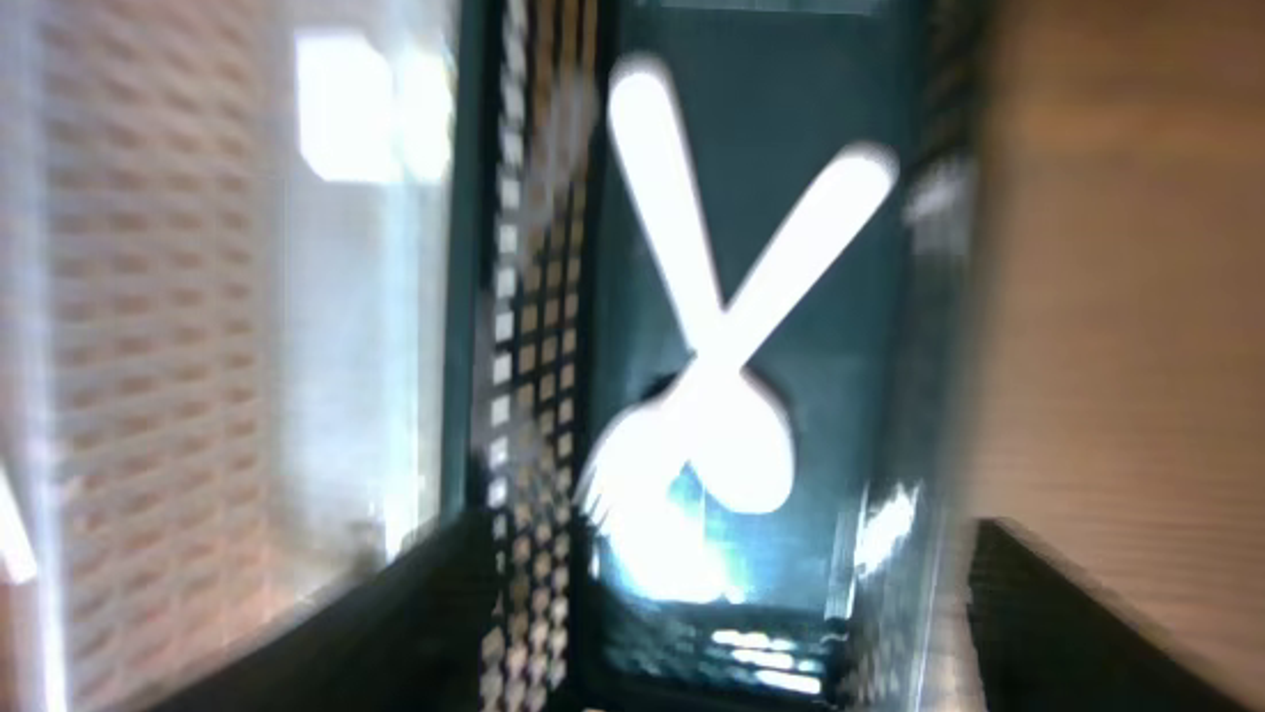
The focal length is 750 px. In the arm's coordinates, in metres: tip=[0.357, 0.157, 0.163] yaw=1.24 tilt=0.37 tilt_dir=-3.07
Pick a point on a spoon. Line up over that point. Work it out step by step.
Spoon: pixel (747, 439)
Where the gripper would land: (802, 355)
Gap right in the picture ≈ -0.019 m
Gap up in the picture ≈ -0.031 m
Picture right, in the arm's axes = (cos(yaw), sin(yaw)) = (cos(1.24), sin(1.24)) = (0.325, 0.946)
Picture up, in the arm's axes = (-sin(yaw), cos(yaw)) = (-0.946, 0.325)
Move = gap right × picture right + gap up × picture up = -0.019 × (0.325, 0.946) + (-0.031) × (-0.946, 0.325) = (0.023, -0.028) m
Target = tip + move = (0.357, 0.157) + (0.023, -0.028) = (0.380, 0.129) m
Distance to move = √(0.023² + (-0.028)²) = 0.036 m
Lined up to begin with (within 0.02 m)? 0.036 ≥ 0.02, so no
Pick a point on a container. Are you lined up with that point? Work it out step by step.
Container: pixel (531, 302)
Where the gripper would land: (802, 355)
Gap right in the picture ≈ -0.079 m
Gap up in the picture ≈ 0.021 m
Picture right, in the arm's axes = (cos(yaw), sin(yaw)) = (cos(1.24), sin(1.24)) = (0.325, 0.946)
Picture up, in the arm's axes = (-sin(yaw), cos(yaw)) = (-0.946, 0.325)
Move = gap right × picture right + gap up × picture up = -0.079 × (0.325, 0.946) + 0.021 × (-0.946, 0.325) = (-0.046, -0.068) m
Target = tip + move = (0.357, 0.157) + (-0.046, -0.068) = (0.311, 0.089) m
Distance to move = √((-0.046)² + (-0.068)²) = 0.082 m
Lined up (within 0.02 m)? 0.082 ≥ 0.02, so no
